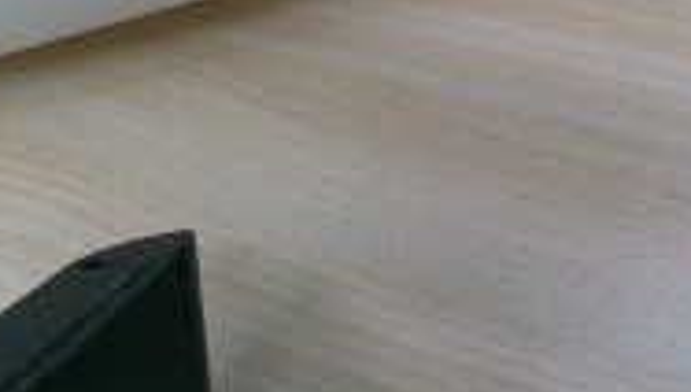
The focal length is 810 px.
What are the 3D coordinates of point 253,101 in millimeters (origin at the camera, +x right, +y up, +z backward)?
(-15, 17, -148)

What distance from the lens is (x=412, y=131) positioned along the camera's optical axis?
137 mm

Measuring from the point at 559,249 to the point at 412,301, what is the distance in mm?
24

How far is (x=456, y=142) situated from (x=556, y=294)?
31 mm

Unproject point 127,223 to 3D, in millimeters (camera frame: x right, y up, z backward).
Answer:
(-35, -5, -144)

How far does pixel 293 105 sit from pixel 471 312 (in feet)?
0.162

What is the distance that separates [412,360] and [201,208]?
0.045m

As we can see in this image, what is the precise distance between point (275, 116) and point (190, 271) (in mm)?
58

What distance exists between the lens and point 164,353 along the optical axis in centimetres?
8.7

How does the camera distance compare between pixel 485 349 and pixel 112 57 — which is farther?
pixel 112 57

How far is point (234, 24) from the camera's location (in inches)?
6.13

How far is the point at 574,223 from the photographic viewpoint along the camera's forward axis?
0.405 ft

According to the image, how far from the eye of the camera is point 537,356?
0.382ft

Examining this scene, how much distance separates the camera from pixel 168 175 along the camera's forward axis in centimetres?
14.6

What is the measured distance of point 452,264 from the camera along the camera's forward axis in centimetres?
12.6

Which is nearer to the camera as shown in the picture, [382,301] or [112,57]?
[382,301]

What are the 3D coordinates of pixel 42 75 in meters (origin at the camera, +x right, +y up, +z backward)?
(-0.054, 0.022, -0.161)

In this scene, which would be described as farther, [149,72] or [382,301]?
[149,72]

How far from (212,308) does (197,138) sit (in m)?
0.031

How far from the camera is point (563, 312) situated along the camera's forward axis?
0.388 ft

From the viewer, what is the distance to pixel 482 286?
12.3 cm
